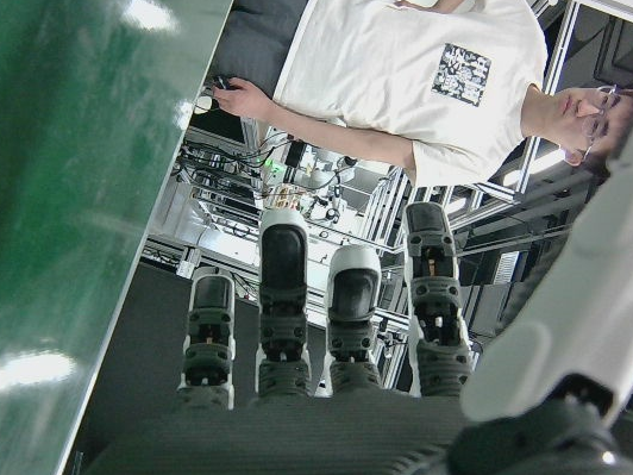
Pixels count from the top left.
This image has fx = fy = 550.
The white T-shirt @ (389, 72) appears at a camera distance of 1.313 m.
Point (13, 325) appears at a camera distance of 0.140 m.
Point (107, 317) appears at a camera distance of 0.214 m.
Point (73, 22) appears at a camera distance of 0.120 m.
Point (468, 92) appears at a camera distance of 1.341 m.
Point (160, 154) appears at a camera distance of 0.215 m.
